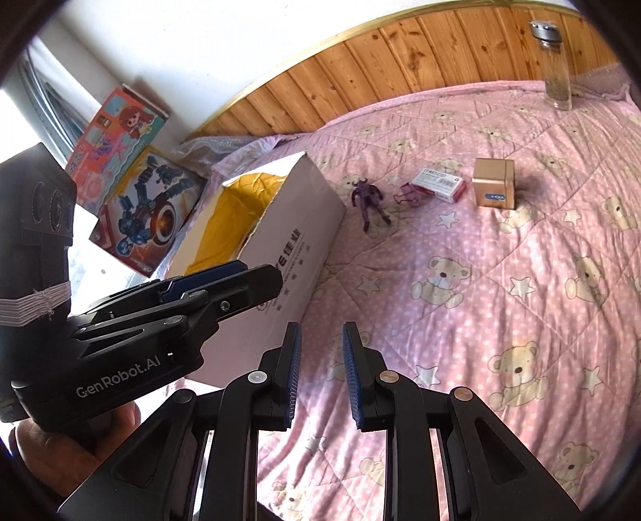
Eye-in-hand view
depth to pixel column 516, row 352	15.5 centimeters
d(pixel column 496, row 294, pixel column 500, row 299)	0.8 centimeters
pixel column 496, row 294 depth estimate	19.4 centimeters
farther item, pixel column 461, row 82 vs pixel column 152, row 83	pixel column 152, row 83
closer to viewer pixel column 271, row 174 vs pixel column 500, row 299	pixel column 500, row 299
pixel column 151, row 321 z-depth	7.2 centimeters
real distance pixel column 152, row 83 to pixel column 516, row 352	121.7 centimeters
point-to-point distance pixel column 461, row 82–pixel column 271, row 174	49.1 centimeters
